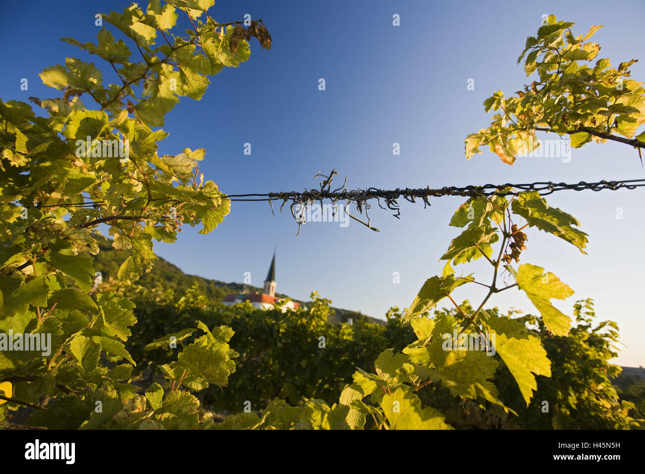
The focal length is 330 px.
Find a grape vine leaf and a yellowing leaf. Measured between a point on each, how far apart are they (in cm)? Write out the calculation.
Grape vine leaf: pixel (518, 351), depth ≈ 46.6 cm
Yellowing leaf: pixel (543, 295), depth ≈ 46.8 cm
Offset across the image ≈ 8.6 cm
Depth offset = 46.8 − 46.6 = 0.2 cm
Distance = √(offset across the image² + depth offset²) = √(8.6² + 0.2²) = 8.6 cm
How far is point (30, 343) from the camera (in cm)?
46.2
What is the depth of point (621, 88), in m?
0.486
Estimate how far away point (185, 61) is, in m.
0.471
